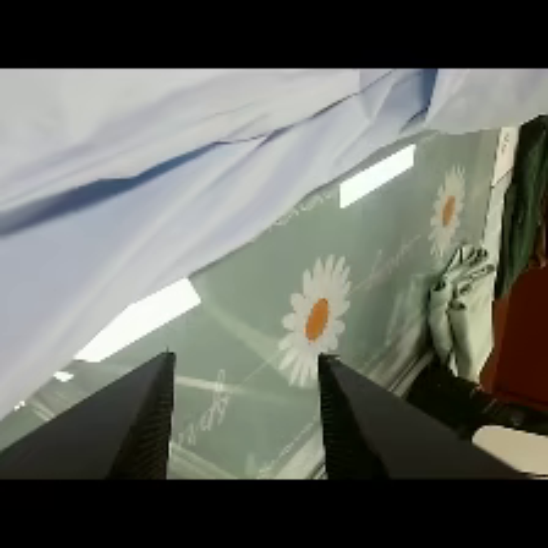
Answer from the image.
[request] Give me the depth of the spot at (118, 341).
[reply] about 0.324 metres
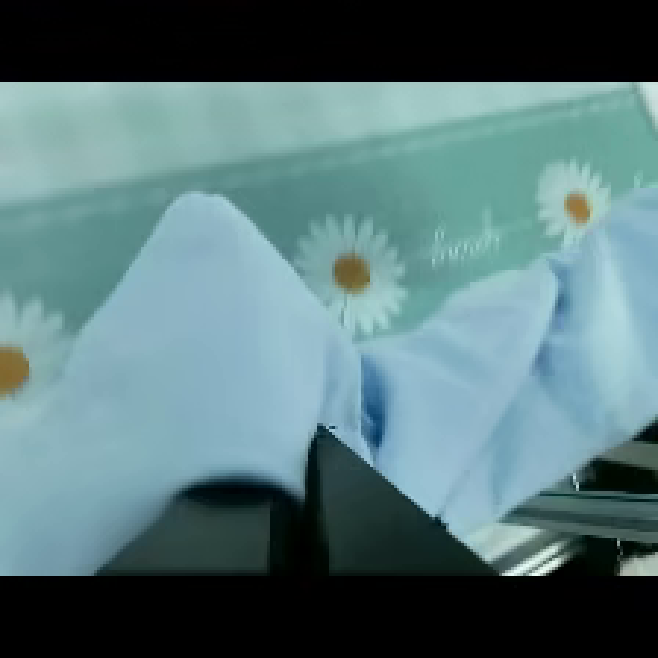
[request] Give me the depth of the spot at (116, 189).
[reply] about 0.586 metres
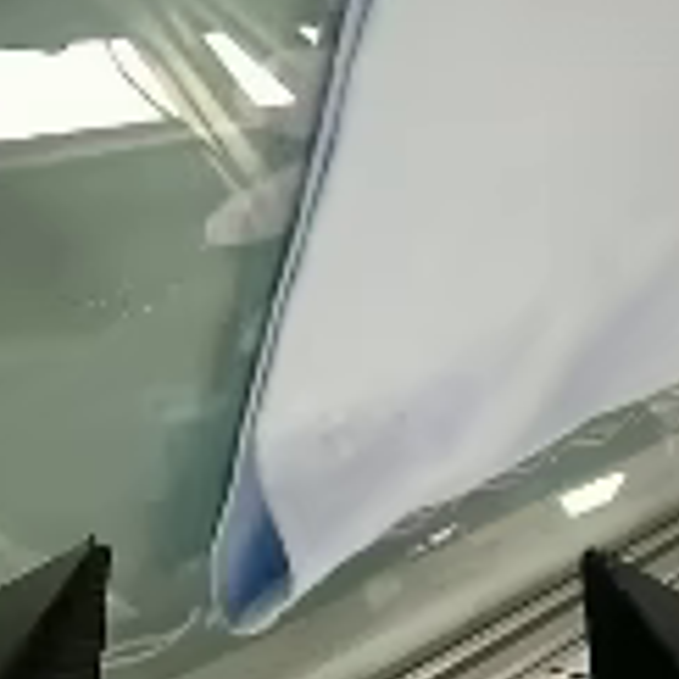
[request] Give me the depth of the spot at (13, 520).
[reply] about 0.202 metres
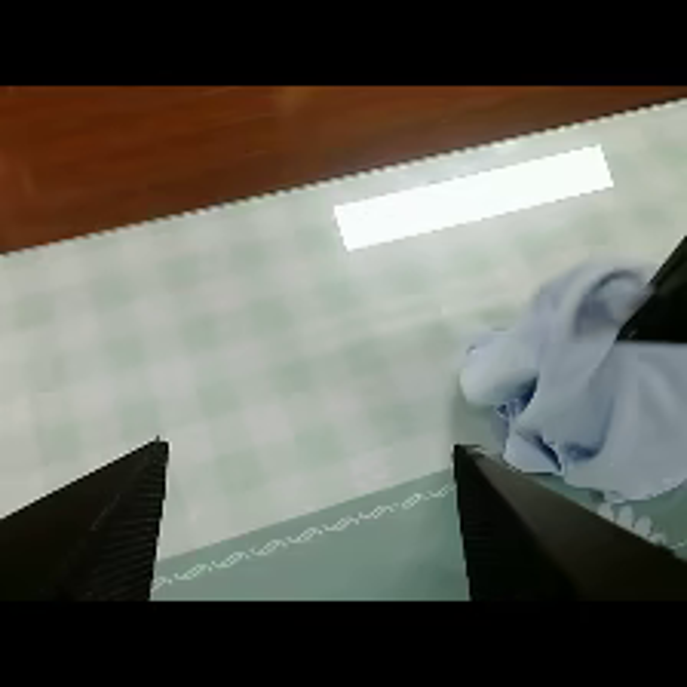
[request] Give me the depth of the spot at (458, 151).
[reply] about 0.882 metres
